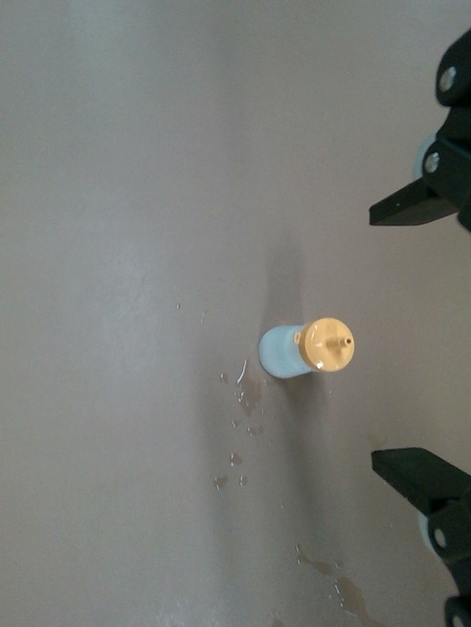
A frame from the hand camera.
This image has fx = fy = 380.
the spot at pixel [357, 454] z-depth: 52.8 centimeters
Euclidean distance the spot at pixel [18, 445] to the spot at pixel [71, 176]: 35.4 centimeters
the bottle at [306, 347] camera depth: 37.4 centimeters
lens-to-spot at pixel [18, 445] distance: 45.4 centimeters
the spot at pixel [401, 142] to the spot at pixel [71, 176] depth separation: 10.8 centimeters
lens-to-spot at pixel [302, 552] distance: 49.4 centimeters
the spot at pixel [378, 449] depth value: 53.5 centimeters
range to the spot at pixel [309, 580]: 49.0 centimeters
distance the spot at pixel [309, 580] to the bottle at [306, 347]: 33.8 centimeters
